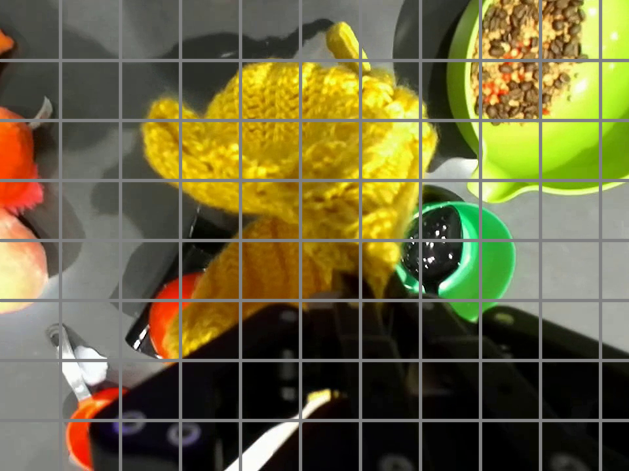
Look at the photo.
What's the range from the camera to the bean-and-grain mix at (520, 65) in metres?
0.413 m
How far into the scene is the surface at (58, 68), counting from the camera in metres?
0.379 m
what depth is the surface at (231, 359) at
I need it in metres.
0.101 m
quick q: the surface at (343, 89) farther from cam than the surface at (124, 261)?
no
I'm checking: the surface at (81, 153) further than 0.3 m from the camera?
yes
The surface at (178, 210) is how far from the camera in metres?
0.428 m
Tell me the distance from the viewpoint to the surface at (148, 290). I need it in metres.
0.448 m
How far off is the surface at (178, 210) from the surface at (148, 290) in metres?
0.086 m
